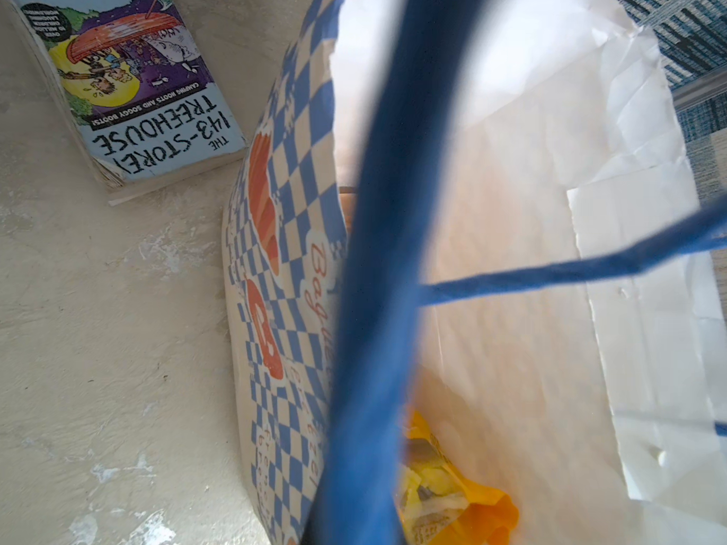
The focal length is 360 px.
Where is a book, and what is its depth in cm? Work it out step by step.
Pixel: (98, 18)
Opposite edges: (49, 85), (180, 14)
Apparent span = sqrt((180 - 49)^2 + (85 - 14)^2) = 149 px
Real span: about 13.5 cm
Distance = focal length * real span / apparent span = 360 * 13.5 / 149 = 32.6 cm
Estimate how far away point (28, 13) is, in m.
0.28
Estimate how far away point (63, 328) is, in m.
0.28
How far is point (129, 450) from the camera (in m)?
0.28
